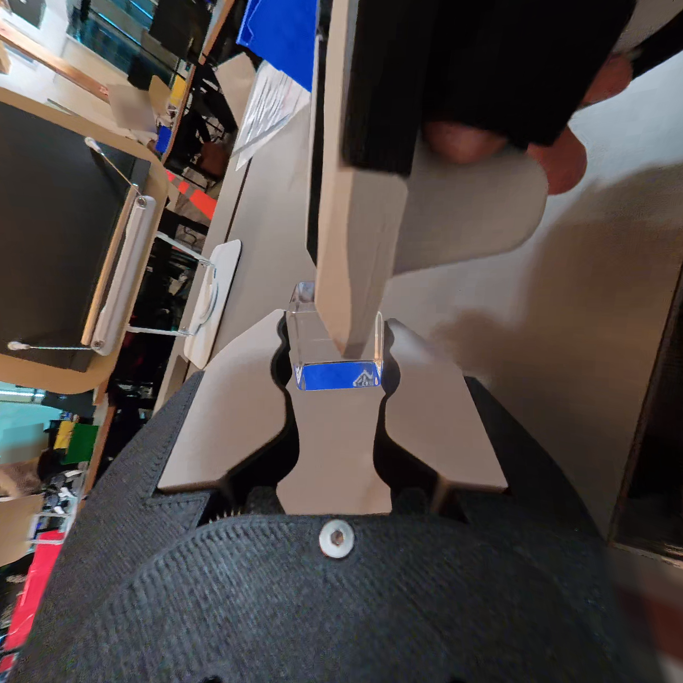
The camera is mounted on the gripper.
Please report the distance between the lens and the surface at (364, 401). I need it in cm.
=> The surface at (364, 401) lies at roughly 21 centimetres from the camera.
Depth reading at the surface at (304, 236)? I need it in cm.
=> The camera is separated from the surface at (304, 236) by 33 centimetres.
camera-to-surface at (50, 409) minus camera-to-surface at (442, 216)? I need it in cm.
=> The surface at (50, 409) is more remote from the camera than the surface at (442, 216) by 435 centimetres.
